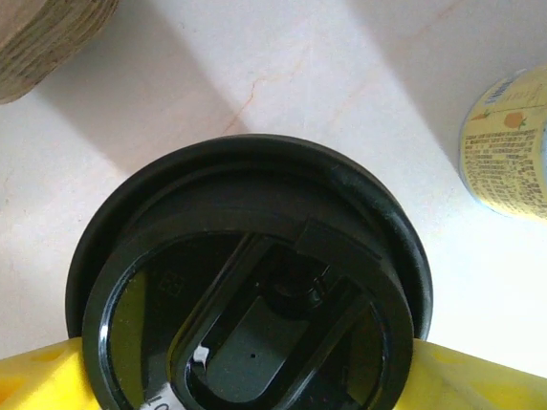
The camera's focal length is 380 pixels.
**Sweeping a vertical line from the image's left edge toward its right, would it reach the black lid @ [249, 300] before the yellow can @ [512, 147]?**
yes

**In this photo, which way should my eyes move to go from the yellow can @ [512, 147] to the black lid @ [249, 300], right or left?**
left

**After rotating the image 180 degrees, would the black lid @ [249, 300] be shown lower than the yellow can @ [512, 147]?**
no

**Suppose a leash fixed at the camera lets a toy go as far as the black lid @ [249, 300] at most. Could the toy get to the yellow can @ [512, 147]?**
no

